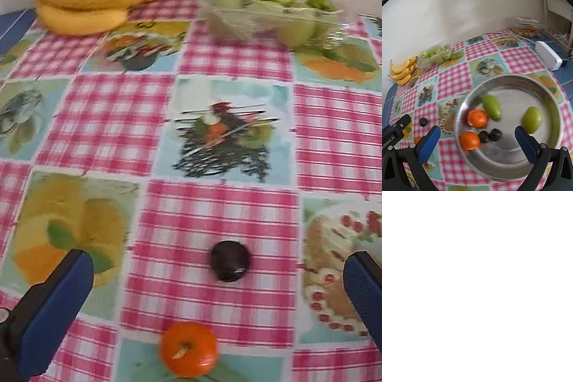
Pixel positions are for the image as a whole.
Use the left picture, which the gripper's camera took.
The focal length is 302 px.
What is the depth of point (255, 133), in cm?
27.6
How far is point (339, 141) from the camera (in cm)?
26.9
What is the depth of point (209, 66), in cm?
32.2
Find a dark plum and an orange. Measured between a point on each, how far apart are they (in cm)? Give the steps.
Dark plum: at (229, 260), depth ~ 19.4 cm
Orange: at (189, 349), depth ~ 15.6 cm
Offset in the image plane ~ 5.2 cm
Depth offset = 19.4 - 15.6 = 3.8 cm
Total distance = sqrt(offset in the image plane**2 + depth offset**2) = sqrt(5.2**2 + 3.8**2) = 6.4 cm
